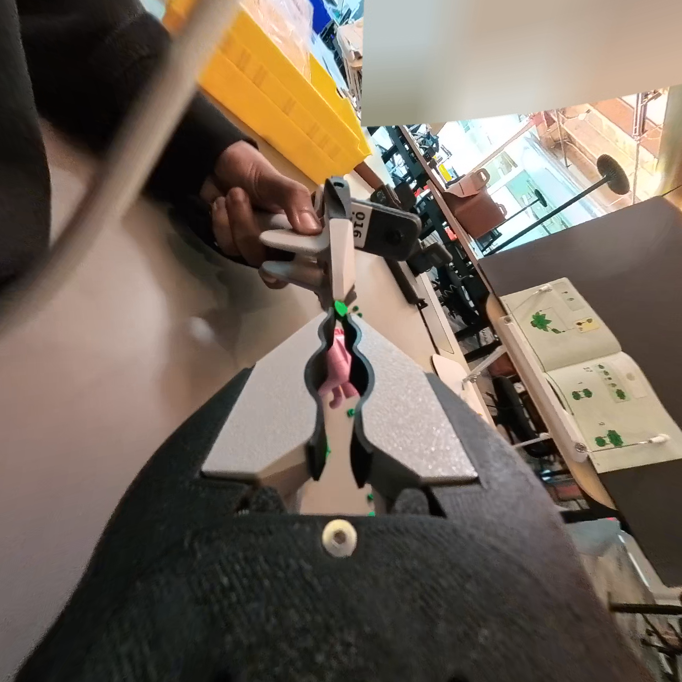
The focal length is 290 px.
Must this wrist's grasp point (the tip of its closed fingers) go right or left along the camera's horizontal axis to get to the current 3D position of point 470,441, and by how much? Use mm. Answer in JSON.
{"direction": "right", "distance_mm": 32}

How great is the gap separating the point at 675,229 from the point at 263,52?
62.4 centimetres

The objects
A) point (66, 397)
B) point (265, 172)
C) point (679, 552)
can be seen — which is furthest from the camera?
point (679, 552)

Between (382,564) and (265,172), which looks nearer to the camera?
(382,564)

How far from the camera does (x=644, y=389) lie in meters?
0.36

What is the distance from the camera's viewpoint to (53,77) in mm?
190

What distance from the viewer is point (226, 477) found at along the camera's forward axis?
0.209ft

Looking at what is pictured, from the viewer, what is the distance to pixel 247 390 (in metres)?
0.09

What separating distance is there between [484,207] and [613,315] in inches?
83.95

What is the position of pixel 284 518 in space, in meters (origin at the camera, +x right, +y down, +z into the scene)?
(-0.010, 0.033, 0.053)

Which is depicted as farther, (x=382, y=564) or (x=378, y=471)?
(x=378, y=471)

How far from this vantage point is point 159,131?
0.10 m

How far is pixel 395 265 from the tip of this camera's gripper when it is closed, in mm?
472

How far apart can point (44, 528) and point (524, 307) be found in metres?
0.55

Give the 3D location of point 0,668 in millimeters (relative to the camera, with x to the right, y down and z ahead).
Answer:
(-113, 109, 95)

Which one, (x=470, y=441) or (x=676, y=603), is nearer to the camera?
(x=470, y=441)

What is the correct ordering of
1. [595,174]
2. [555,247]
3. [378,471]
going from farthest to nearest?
1. [595,174]
2. [555,247]
3. [378,471]

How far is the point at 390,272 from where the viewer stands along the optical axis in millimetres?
585

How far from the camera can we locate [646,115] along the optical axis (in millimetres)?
3863

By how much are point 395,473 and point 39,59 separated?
12.43 inches

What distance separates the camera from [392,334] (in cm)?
45.3

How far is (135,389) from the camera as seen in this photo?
16.1cm

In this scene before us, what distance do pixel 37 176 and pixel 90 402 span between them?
11.4 cm

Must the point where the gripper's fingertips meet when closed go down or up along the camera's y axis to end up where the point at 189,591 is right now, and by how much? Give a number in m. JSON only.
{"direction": "down", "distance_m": 0.053}

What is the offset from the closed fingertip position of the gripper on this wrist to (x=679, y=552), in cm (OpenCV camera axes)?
(35.4, 23.5, 14.6)

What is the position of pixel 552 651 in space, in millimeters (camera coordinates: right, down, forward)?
(28, 42, 39)
